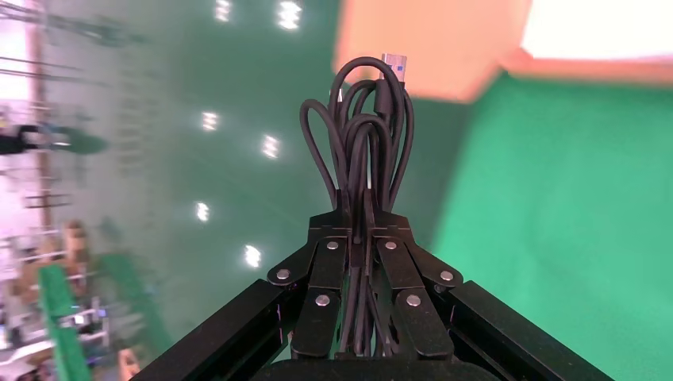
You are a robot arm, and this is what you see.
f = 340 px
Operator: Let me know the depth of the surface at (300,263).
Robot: About 11.2cm from the camera.
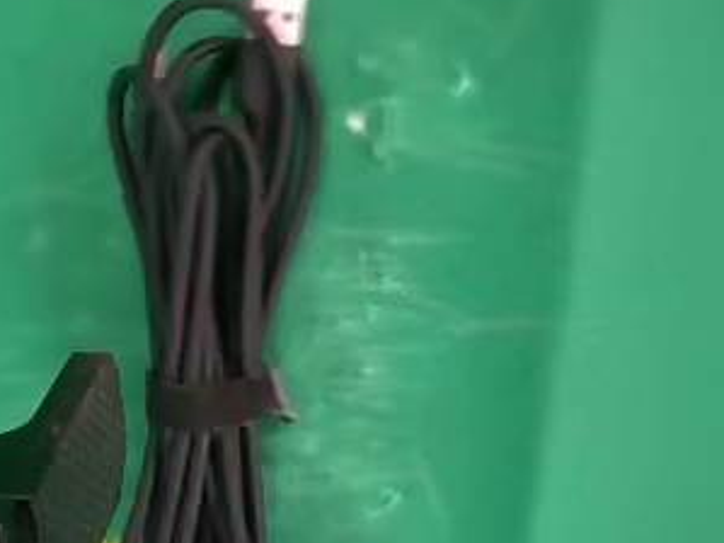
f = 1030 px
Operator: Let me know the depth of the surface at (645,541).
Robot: About 25.1cm from the camera.
